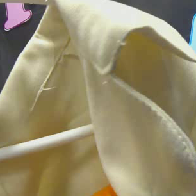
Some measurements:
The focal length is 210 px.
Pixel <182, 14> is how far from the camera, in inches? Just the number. 23.6
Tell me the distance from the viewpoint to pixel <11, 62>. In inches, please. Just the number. 30.2
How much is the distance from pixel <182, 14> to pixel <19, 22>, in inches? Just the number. 25.1
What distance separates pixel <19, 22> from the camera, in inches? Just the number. 29.6
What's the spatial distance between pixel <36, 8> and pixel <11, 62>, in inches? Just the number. 10.2
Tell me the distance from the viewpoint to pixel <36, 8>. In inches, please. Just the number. 28.8
